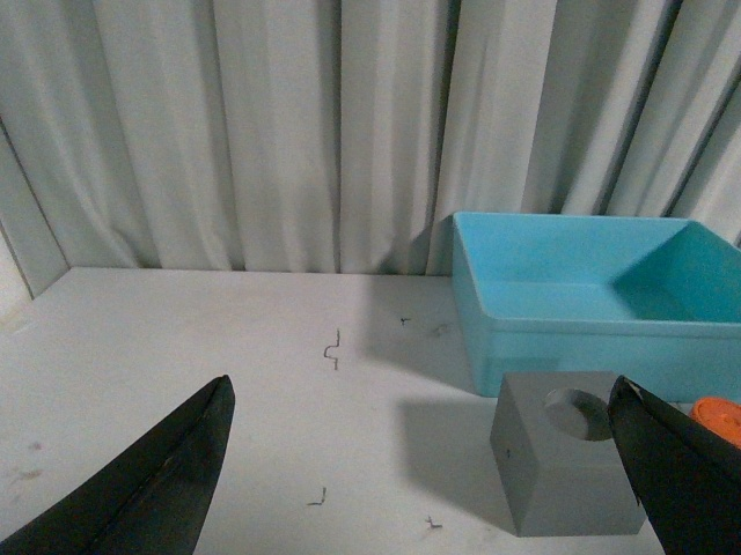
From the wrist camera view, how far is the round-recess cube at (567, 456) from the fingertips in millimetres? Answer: 249 millimetres
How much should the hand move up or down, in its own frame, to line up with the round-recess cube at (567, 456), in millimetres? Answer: 178 millimetres down
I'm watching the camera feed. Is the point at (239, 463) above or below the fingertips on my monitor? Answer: below
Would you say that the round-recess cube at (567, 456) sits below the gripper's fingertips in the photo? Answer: yes
